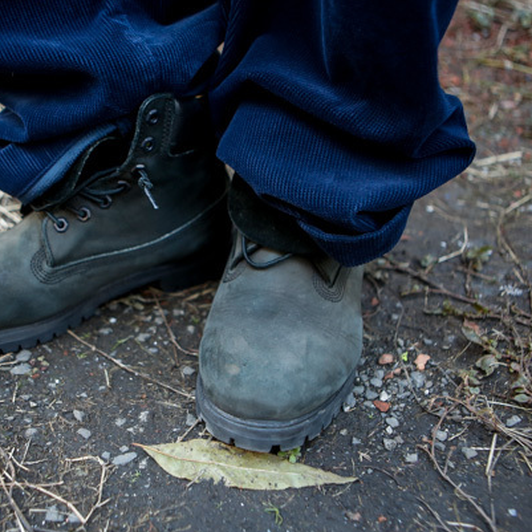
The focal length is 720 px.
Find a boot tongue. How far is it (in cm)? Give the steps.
Location: (85, 170)
Endpoints: (32, 208), (126, 139)
Size in the image = √((126 - 32)² + (208 - 139)²) = 117 px
True size ≈ 9.0 cm
Depth = focal length · true size / size in the image = 720 · 9.0 / 117 = 55.4 cm
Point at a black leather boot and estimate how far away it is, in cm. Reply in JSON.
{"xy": [81, 240], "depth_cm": 58.0}
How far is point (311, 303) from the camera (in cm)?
53.3
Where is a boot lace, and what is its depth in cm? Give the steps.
Location: (97, 199)
Endpoints: (48, 218), (150, 179)
Size in the image = √((150 - 48)² + (218 - 179)²) = 109 px
True size ≈ 8.6 cm
Depth = focal length · true size / size in the image = 720 · 8.6 / 109 = 56.8 cm
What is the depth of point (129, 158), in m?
0.547
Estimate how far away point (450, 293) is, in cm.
62.1
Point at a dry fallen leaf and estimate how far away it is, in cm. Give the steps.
Location: (235, 466)
Endpoints: (137, 445), (354, 479)
Size in the image = √((354 - 137)² + (479 - 445)²) = 220 px
True size ≈ 15.1 cm
Depth = focal length · true size / size in the image = 720 · 15.1 / 220 = 49.4 cm
